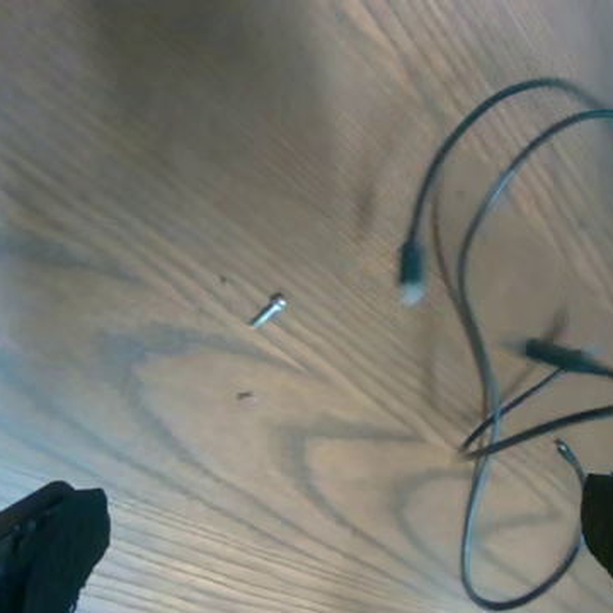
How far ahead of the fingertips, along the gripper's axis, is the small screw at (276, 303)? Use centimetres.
20.5 centimetres.

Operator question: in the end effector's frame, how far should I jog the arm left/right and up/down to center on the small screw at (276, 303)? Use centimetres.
Left: 3.4 centimetres / down: 6.0 centimetres.

